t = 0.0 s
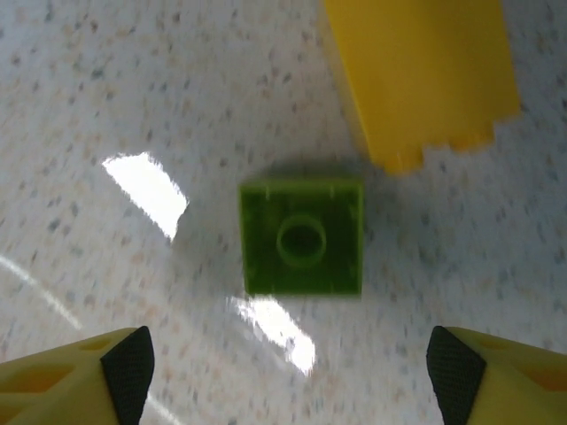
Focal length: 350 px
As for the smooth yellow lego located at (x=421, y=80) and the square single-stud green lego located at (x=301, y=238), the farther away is the square single-stud green lego.
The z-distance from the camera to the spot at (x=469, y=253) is 0.11 m.
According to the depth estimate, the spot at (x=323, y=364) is 0.13 m from the camera.
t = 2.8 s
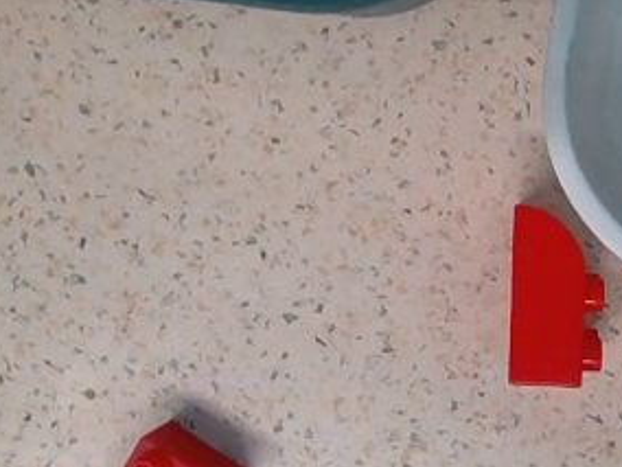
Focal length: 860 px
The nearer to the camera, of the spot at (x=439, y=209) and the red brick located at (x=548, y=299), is the red brick located at (x=548, y=299).
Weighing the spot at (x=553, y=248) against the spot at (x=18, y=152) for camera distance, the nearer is the spot at (x=553, y=248).
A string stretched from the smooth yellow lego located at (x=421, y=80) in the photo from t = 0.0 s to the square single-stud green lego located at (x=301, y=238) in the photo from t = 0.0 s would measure 0.05 m.
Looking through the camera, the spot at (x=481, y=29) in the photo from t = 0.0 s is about 0.07 m away.
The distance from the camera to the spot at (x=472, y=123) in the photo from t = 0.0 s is 0.07 m.
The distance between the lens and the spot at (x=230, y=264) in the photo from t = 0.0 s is 0.12 m.
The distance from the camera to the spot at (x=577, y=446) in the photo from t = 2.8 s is 0.25 m.
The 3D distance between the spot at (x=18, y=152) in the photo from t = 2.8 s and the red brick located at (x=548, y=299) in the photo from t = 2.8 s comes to 0.18 m.
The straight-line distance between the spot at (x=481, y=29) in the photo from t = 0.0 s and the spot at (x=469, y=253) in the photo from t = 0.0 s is 0.07 m.
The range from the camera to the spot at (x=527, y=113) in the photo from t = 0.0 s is 0.10 m.
